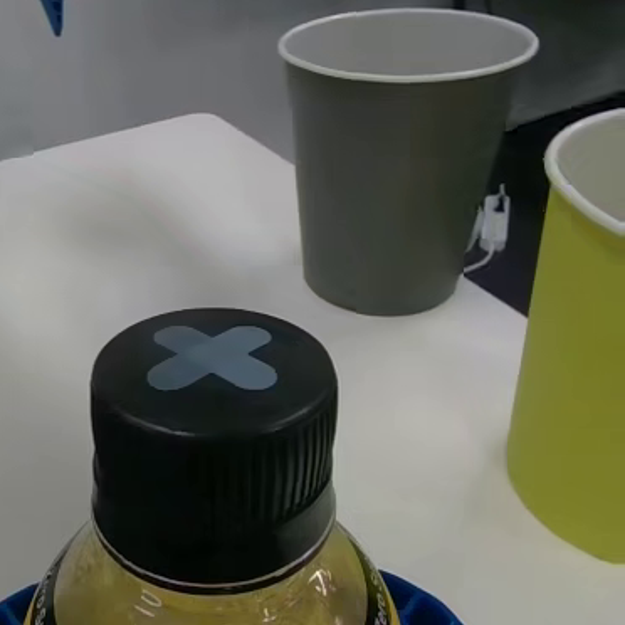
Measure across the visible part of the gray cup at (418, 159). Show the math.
True size ≈ 28.3 cm
Edges: (404, 8), (432, 308)
Apparent size = √((432 − 404)² + (308 − 8)²) = 301 px
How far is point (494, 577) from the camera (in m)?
0.42
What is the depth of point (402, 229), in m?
0.56
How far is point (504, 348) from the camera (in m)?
0.59
